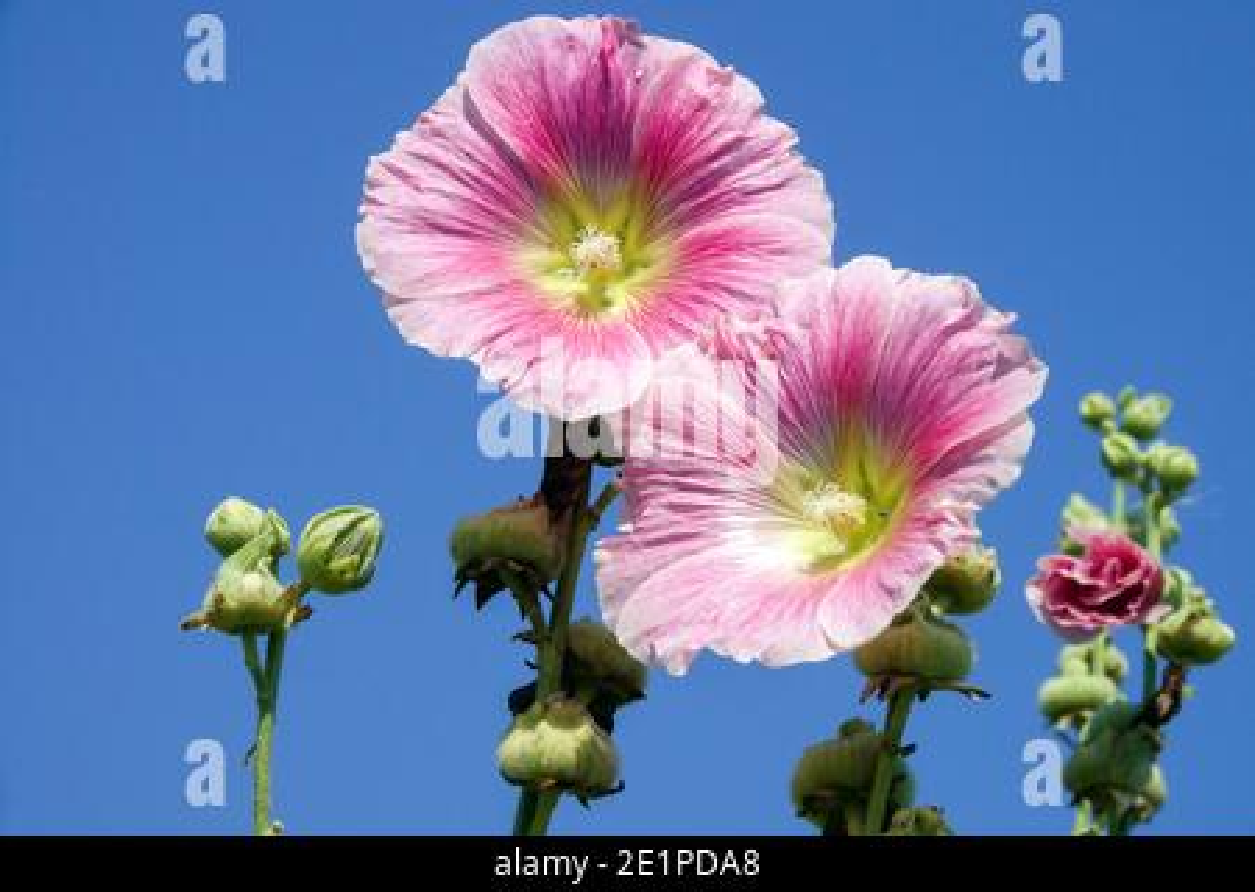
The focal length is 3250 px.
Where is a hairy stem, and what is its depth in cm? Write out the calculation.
Pixel: (888, 759)
Edges: (871, 834), (904, 687)
Span in pixels = sqrt((904 - 871)^2 + (834 - 687)^2) = 151 px
Real span: about 3.1 cm
Distance from the camera = focal length * real span / span in pixels = 3250 * 3.1 / 151 = 66.7 cm
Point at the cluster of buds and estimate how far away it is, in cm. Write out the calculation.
Pixel: (1119, 600)
Edges: (1114, 829), (1136, 394)
Span in pixels = sqrt((1136 - 1114)^2 + (829 - 394)^2) = 436 px
Real span: about 11.3 cm
Distance from the camera = focal length * real span / span in pixels = 3250 * 11.3 / 436 = 84.2 cm
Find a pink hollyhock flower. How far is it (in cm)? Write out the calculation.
Pixel: (587, 213)
Edges: (363, 263), (804, 163)
Span in pixels = sqrt((804 - 363)^2 + (263 - 163)^2) = 452 px
Real span: about 10.2 cm
Distance from the camera = focal length * real span / span in pixels = 3250 * 10.2 / 452 = 73.3 cm
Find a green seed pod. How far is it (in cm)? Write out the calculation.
Pixel: (918, 650)
Edges: (854, 653), (971, 650)
Span in pixels = sqrt((971 - 854)^2 + (653 - 650)^2) = 117 px
Real span: about 2.4 cm
Distance from the camera = focal length * real span / span in pixels = 3250 * 2.4 / 117 = 66.7 cm
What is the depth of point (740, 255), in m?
0.721
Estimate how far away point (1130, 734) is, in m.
0.831
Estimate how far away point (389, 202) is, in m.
0.729
